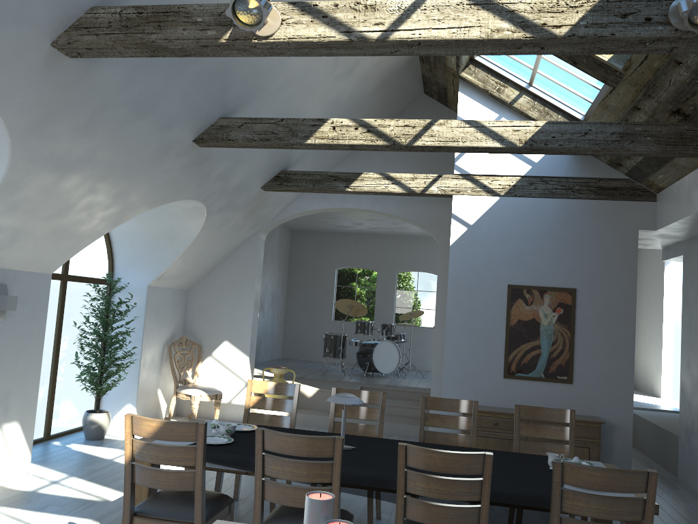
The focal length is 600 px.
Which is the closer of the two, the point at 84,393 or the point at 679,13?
the point at 679,13

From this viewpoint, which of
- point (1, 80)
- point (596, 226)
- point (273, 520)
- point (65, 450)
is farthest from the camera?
point (596, 226)

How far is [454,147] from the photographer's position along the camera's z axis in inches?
202

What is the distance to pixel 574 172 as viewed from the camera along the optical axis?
6.82 meters

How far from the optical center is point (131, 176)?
536 centimetres

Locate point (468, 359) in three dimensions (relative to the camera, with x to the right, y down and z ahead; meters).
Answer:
(1.35, 1.10, 6.83)

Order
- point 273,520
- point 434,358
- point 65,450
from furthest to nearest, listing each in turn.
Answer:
point 434,358 > point 65,450 > point 273,520

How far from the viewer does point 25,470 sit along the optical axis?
553 cm

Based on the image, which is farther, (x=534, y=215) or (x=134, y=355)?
(x=134, y=355)

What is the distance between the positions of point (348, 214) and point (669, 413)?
6121 mm

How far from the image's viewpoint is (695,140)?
478 cm

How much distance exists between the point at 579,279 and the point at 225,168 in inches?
160

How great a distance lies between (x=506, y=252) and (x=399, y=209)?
2.00 meters

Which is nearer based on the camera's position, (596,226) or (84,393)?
(596,226)

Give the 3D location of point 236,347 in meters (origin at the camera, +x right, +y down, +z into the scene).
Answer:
(-1.60, 1.22, 8.64)

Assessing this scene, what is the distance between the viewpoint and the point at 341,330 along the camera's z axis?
1362 cm

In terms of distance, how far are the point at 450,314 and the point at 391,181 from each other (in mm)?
1719

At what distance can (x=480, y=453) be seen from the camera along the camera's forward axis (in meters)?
2.95

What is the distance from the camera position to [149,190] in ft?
18.9

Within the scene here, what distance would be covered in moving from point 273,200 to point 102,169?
331 centimetres

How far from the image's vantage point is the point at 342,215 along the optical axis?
37.1 ft

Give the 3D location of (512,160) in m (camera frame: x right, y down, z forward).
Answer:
(1.89, -1.16, 6.96)

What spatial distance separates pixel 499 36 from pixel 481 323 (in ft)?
13.8
